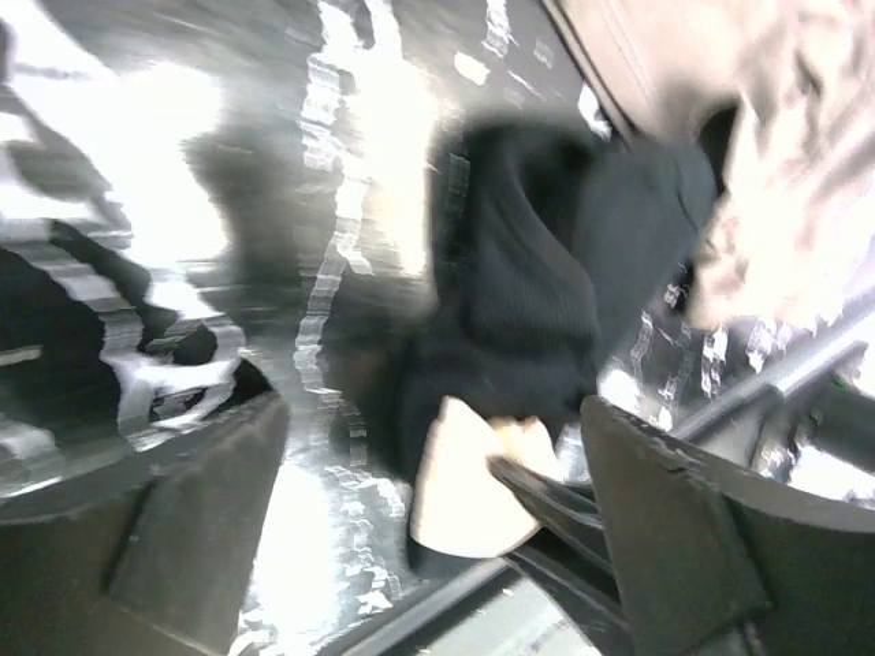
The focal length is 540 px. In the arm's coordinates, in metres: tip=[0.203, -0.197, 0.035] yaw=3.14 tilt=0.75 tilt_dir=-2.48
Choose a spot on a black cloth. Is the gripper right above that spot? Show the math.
Black cloth: at (576, 224)
Spot straight below the gripper: (381, 363)
Offset right in the picture ≈ 0.066 m
Offset up in the picture ≈ 0.039 m
Picture right, in the arm's axes = (cos(yaw), sin(yaw)) = (cos(3.14), sin(3.14)) = (-1.000, 0.002)
Picture up, in the arm's axes = (-sin(yaw), cos(yaw)) = (-0.002, -1.000)
Move = offset right × picture right + offset up × picture up = 0.066 × (-1.000, 0.002) + 0.039 × (-0.002, -1.000) = (-0.066, -0.039) m
New position = tip + move = (0.203, -0.197) + (-0.066, -0.039) = (0.137, -0.236) m
Distance to move = √((-0.066)² + (-0.039)²) = 0.077 m
Lined up (within 0.02 m)? 0.077 ≥ 0.02, so no
